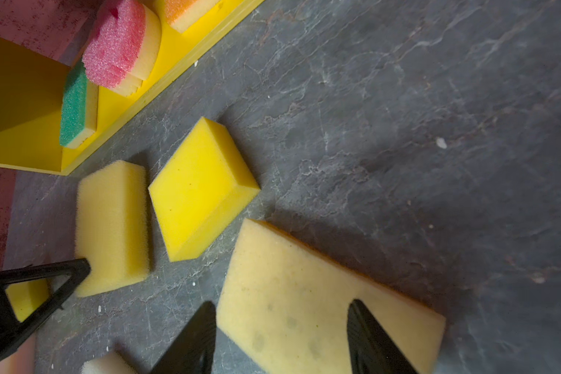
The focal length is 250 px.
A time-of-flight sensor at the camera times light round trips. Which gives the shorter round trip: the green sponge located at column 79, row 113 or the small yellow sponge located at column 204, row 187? the small yellow sponge
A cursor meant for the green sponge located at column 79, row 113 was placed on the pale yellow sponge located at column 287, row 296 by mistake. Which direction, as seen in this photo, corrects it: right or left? left
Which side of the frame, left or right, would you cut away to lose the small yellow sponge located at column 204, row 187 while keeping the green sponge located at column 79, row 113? right
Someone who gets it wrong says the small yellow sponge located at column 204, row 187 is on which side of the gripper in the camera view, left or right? right
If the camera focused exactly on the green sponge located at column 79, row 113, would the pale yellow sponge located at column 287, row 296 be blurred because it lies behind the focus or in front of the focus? in front of the focus
